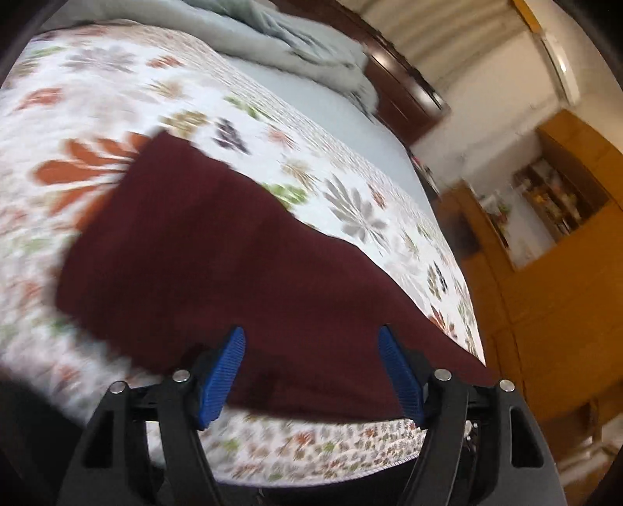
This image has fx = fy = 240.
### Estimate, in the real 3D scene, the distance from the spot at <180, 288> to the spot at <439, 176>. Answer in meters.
Approx. 2.438 m

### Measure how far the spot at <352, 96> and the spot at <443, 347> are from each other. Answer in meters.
Approx. 1.339 m

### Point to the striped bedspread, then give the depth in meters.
I don't see the striped bedspread anywhere in the frame.

